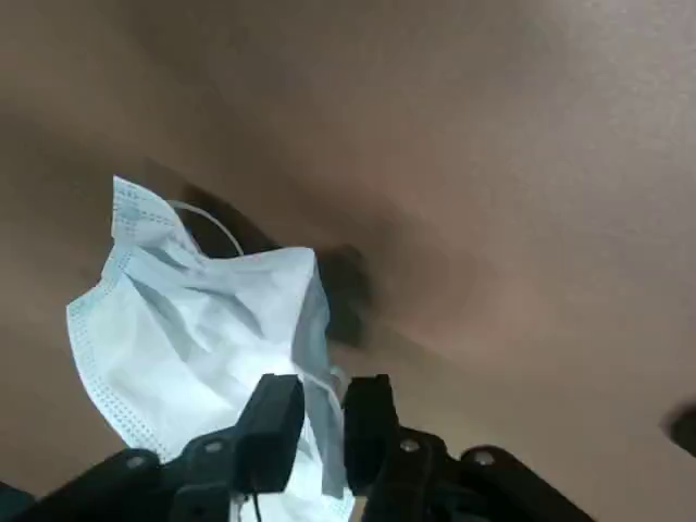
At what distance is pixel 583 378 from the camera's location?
0.178 meters

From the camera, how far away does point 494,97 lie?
128mm

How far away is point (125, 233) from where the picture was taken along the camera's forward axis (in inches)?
6.74

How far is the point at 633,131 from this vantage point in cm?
12.4

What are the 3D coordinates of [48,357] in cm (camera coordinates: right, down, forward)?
(-19.5, 5.9, 26.8)

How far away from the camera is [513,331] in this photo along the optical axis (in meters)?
0.173

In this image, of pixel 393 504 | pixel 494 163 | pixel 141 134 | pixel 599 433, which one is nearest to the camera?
pixel 393 504

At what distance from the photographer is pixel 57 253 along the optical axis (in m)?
0.213

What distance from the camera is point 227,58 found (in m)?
0.140

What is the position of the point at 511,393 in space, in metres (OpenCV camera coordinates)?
(0.073, 0.059, 0.192)

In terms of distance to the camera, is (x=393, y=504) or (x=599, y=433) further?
(x=599, y=433)

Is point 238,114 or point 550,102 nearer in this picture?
point 550,102

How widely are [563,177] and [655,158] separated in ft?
0.083

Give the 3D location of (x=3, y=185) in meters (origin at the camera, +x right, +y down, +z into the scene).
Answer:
(-0.163, -0.038, 0.196)

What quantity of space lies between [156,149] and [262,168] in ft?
0.149

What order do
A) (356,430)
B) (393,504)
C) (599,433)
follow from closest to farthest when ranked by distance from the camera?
1. (393,504)
2. (356,430)
3. (599,433)

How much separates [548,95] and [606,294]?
0.077 metres

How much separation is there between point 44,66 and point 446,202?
15.9 cm

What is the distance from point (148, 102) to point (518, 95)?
130mm

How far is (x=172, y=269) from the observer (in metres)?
0.177

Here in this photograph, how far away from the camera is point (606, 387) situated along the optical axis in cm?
17.7

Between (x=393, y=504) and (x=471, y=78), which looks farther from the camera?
(x=471, y=78)

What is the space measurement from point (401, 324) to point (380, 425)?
7.8cm
